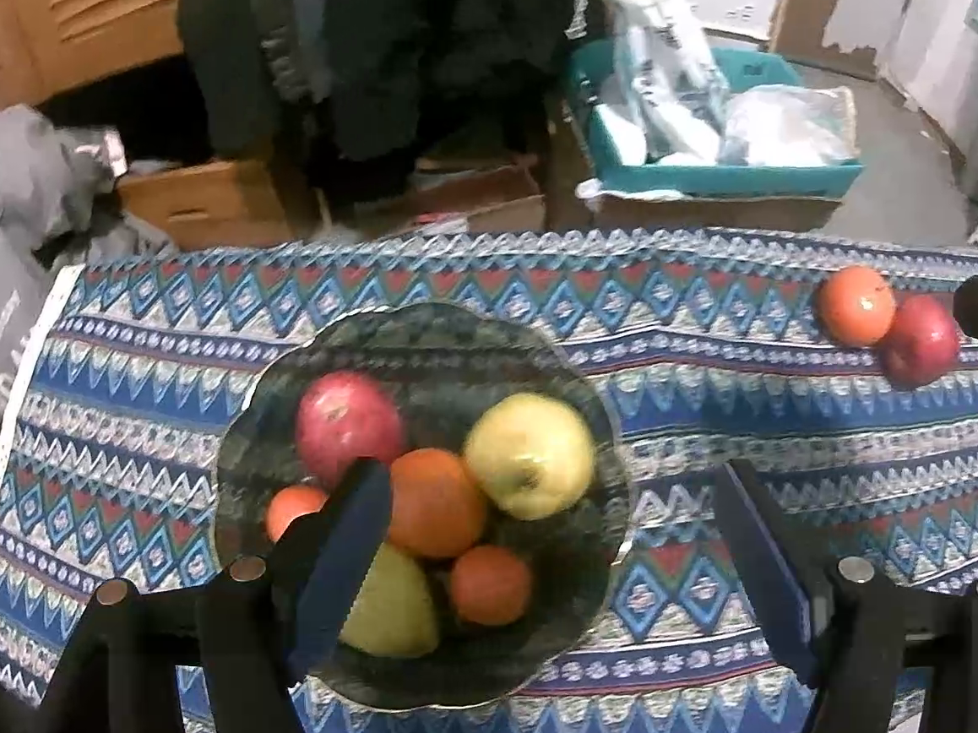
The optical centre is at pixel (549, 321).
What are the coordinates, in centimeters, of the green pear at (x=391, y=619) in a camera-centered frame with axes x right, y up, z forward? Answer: (-7.7, -14.2, 21.4)
